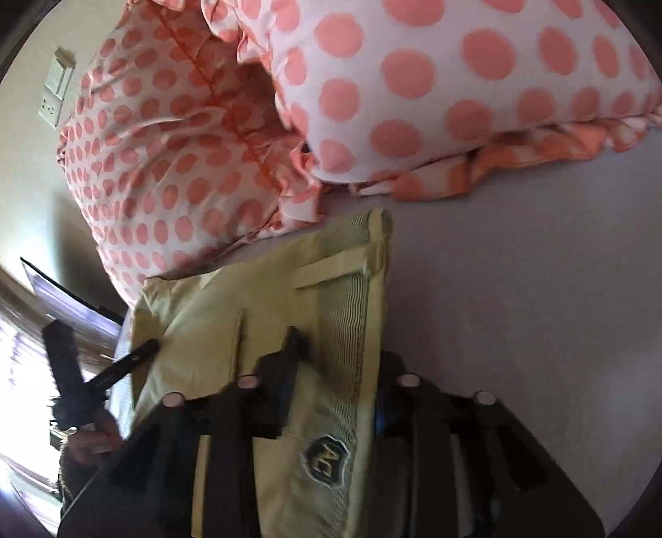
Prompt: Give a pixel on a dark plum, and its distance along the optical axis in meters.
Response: No dark plum in view.

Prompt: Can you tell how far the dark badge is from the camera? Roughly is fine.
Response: 0.09 meters.

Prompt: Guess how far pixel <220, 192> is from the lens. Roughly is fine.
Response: 0.23 meters.

